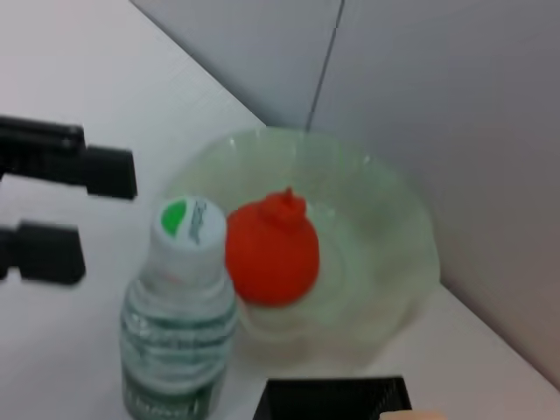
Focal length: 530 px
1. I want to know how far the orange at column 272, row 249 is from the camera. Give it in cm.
~38.0 cm
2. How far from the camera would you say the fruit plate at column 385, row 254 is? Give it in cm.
~44.6 cm
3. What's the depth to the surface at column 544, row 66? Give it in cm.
~35.4 cm
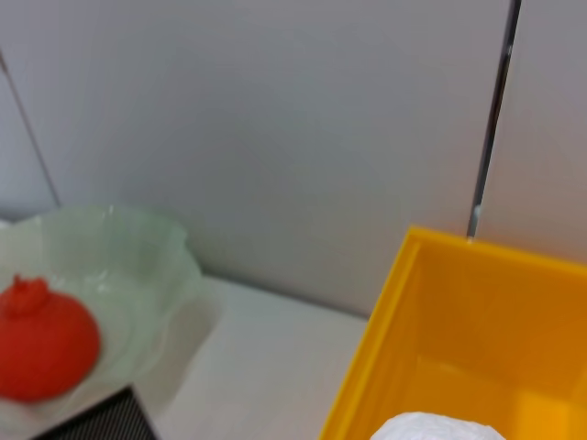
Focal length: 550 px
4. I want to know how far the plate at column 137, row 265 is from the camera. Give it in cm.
~49.7 cm
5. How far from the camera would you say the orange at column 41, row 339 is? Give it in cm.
~39.5 cm
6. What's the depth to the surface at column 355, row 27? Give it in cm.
~33.4 cm
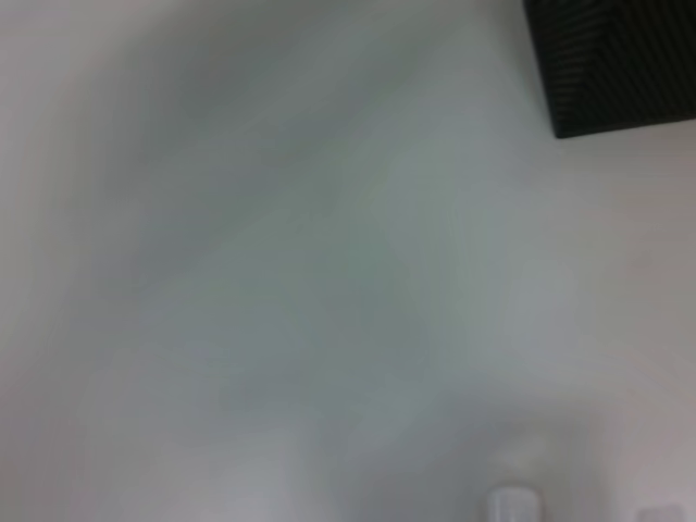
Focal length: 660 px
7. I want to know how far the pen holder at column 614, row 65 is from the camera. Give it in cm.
~18.6 cm
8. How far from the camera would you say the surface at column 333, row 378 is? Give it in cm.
~21.3 cm
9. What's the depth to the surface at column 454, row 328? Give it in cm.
~21.4 cm
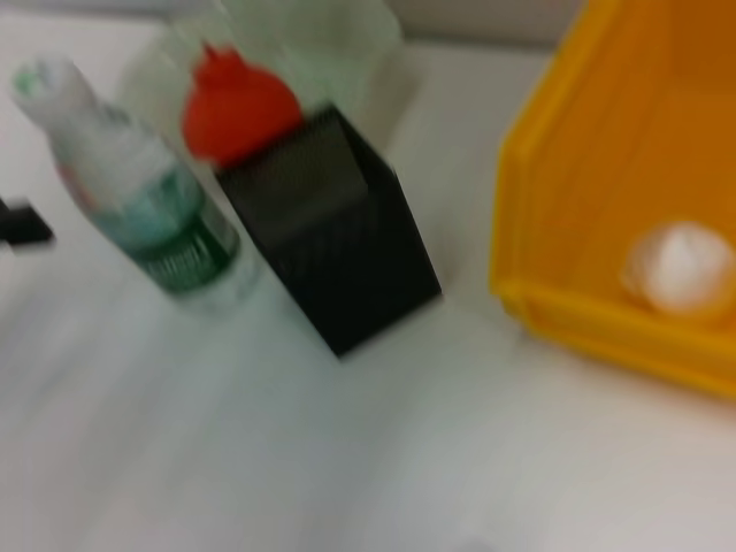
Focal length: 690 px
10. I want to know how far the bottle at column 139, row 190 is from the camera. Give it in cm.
~35.6 cm
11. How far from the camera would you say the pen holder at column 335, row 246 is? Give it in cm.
~32.6 cm
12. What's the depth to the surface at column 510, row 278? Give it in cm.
~31.5 cm
